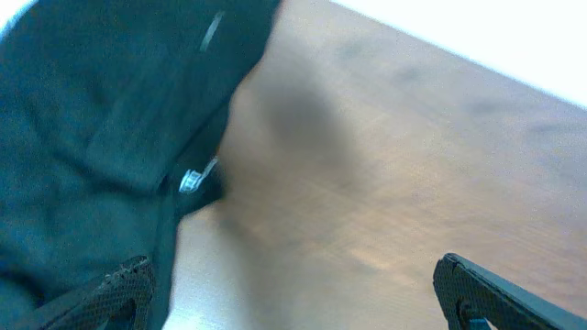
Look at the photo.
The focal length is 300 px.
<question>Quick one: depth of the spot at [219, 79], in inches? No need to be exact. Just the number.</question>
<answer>12</answer>
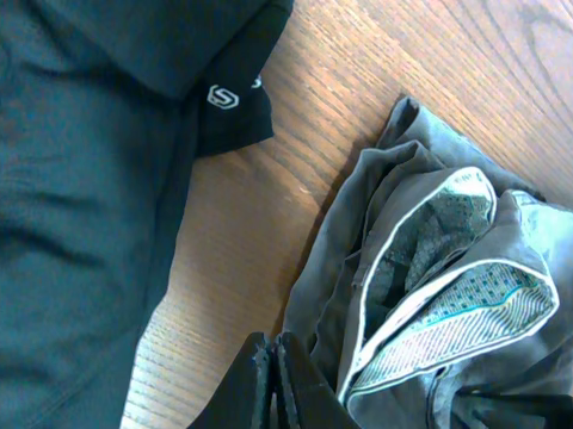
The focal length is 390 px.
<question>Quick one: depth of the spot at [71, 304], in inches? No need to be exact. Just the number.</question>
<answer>7</answer>
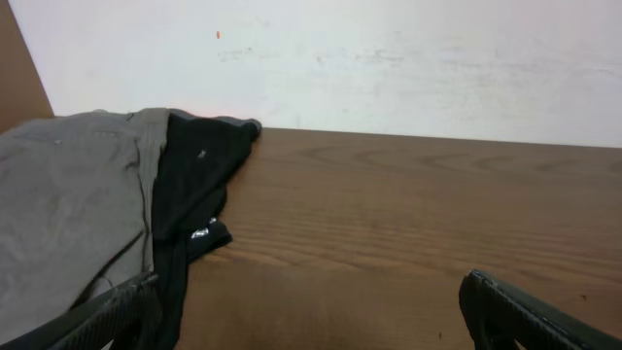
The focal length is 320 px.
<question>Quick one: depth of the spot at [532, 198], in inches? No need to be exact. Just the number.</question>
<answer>18</answer>
